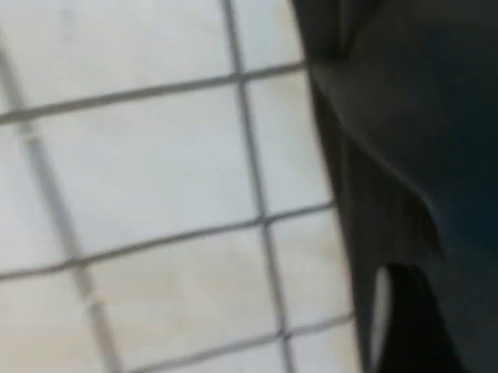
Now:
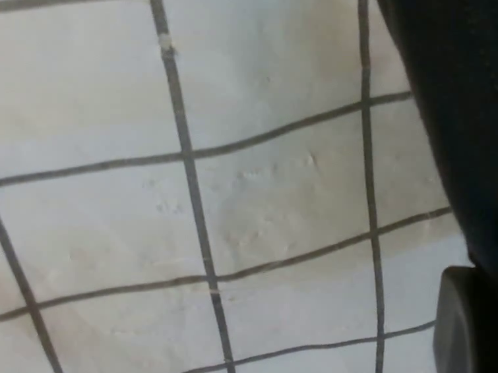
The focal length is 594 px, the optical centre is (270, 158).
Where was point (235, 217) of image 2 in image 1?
out of view
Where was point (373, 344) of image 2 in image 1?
out of view
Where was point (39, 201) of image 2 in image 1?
out of view
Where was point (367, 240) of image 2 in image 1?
out of view
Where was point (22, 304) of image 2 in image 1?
out of view
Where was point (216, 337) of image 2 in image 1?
out of view
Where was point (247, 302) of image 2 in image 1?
out of view
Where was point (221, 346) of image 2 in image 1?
out of view
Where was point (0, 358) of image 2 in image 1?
out of view
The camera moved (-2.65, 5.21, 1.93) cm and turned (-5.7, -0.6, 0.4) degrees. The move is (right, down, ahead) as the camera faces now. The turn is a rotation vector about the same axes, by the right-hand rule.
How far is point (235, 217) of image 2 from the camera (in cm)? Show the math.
Same point in image 1: out of view, so can't triangulate
Estimated depth ≈ 15.9 cm
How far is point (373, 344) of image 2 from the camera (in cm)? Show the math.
Same point in image 1: out of view, so can't triangulate
Estimated depth ≈ 19.5 cm
